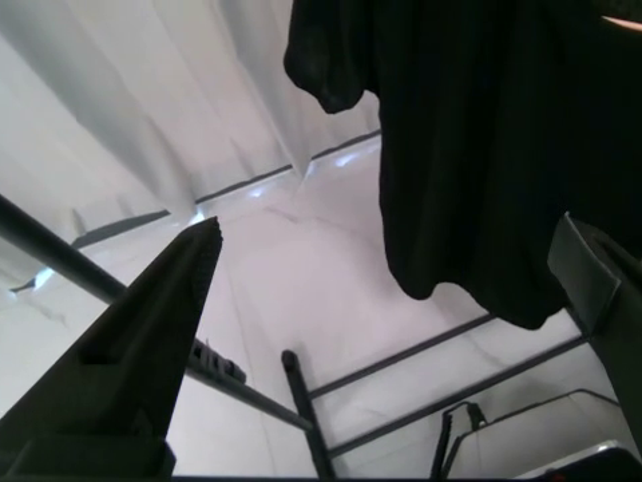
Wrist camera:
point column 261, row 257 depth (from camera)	1.34 meters
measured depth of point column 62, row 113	1.08 meters
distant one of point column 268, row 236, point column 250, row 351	point column 268, row 236
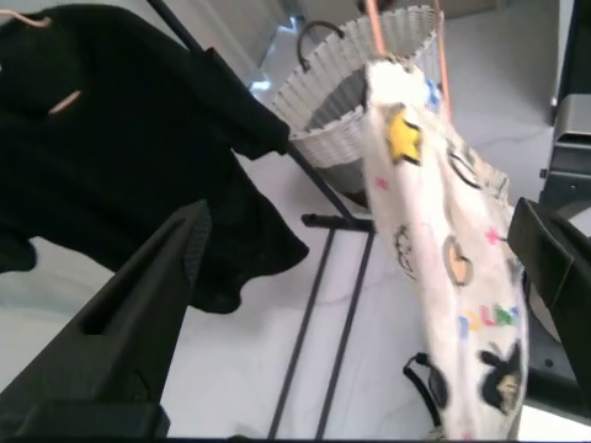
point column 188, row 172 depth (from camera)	0.61 meters
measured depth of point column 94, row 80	0.48 meters
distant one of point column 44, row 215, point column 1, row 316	point column 1, row 316
